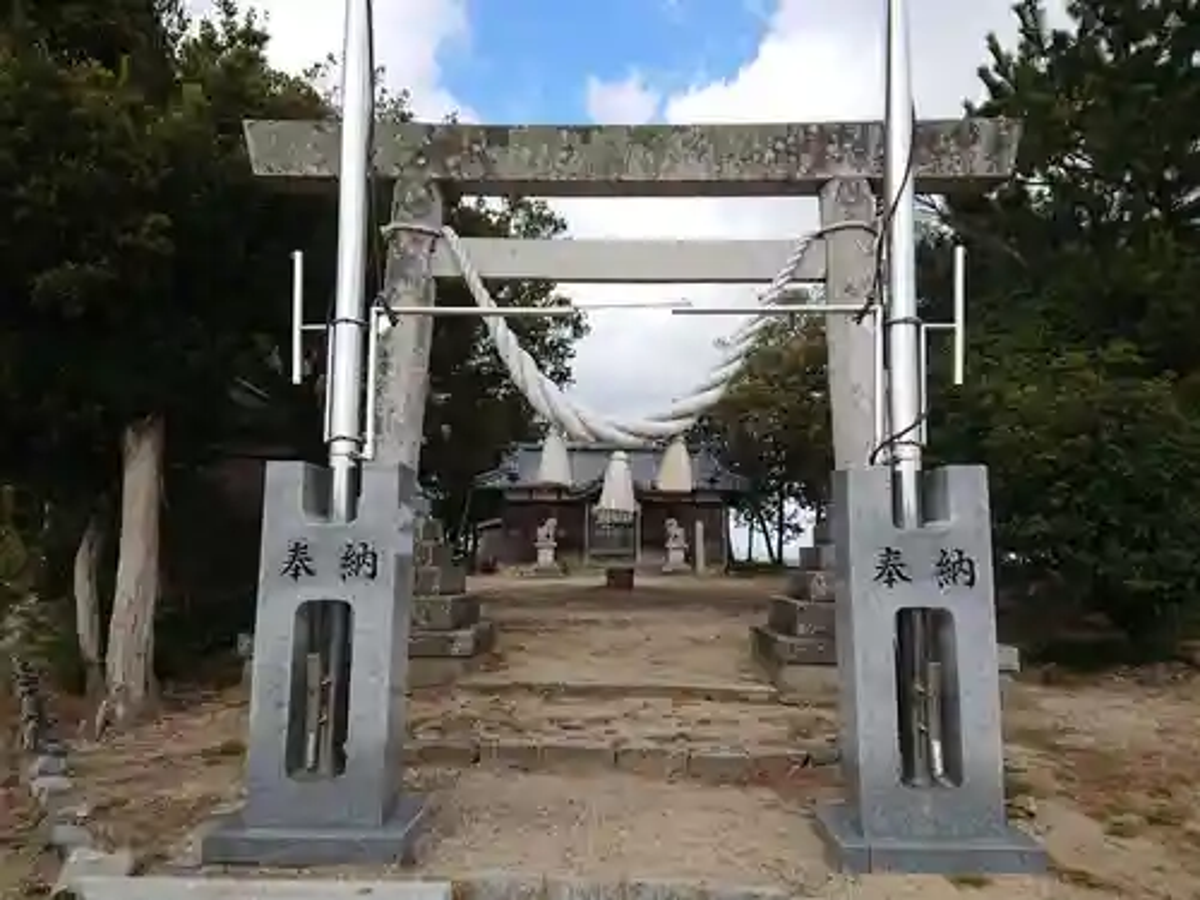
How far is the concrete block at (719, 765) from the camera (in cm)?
661.7
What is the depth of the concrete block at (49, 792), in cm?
639.1
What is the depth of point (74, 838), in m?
5.330
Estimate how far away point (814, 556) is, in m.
9.508
